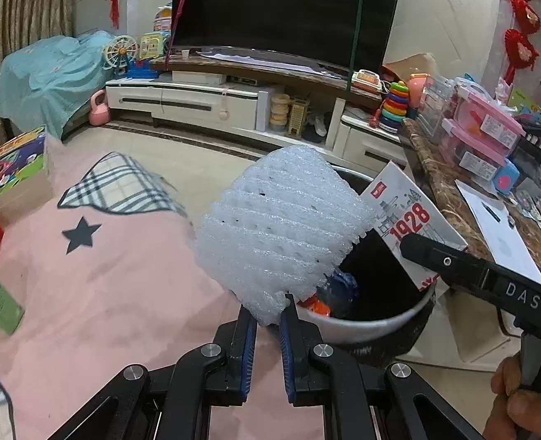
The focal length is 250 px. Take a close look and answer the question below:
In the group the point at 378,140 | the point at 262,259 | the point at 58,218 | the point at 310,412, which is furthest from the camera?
the point at 378,140

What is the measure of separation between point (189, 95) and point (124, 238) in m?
1.26

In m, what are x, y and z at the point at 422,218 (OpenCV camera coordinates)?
(0.103, -0.002, 0.151)

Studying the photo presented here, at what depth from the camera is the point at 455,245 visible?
13.5 cm

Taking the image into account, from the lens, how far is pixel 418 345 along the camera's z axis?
0.53 m

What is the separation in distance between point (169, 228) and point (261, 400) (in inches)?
6.63

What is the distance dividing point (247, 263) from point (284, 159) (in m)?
0.05

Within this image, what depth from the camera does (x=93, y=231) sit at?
0.21 meters

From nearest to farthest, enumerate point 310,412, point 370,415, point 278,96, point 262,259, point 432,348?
1. point 370,415
2. point 262,259
3. point 310,412
4. point 432,348
5. point 278,96

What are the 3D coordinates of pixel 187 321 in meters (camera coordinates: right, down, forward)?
(-0.059, 0.071, 0.164)

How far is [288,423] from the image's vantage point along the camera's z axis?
0.399 ft

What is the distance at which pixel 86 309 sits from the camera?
154 millimetres

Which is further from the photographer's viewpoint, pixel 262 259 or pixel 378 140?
pixel 378 140

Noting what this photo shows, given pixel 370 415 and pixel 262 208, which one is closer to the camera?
pixel 370 415

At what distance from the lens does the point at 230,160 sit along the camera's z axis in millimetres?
1249

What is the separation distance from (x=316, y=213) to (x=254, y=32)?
4.589 ft

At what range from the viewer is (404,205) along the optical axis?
161mm

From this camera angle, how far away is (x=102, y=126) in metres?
1.46

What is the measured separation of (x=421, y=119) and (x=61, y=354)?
1.01 m

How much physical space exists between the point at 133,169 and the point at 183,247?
163 mm

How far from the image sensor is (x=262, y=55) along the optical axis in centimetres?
114.8

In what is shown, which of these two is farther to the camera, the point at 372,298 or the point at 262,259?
the point at 372,298

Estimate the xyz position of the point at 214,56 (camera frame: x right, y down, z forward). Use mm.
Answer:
(-298, -907, 1178)
